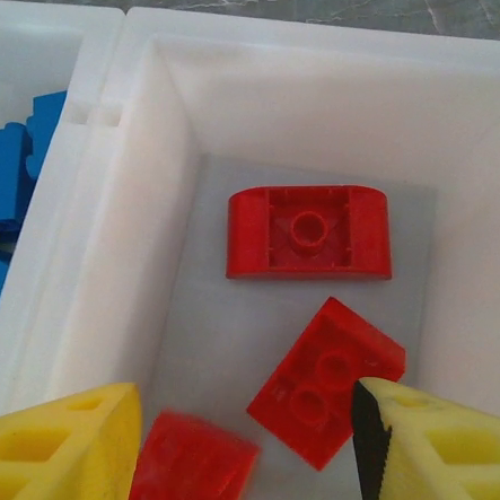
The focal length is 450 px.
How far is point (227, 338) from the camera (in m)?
0.175
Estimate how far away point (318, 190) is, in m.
0.159
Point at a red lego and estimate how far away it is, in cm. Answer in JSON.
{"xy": [193, 464], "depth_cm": 12.9}
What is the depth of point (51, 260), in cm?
11.0
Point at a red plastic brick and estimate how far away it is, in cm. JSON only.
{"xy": [301, 404], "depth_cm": 13.0}
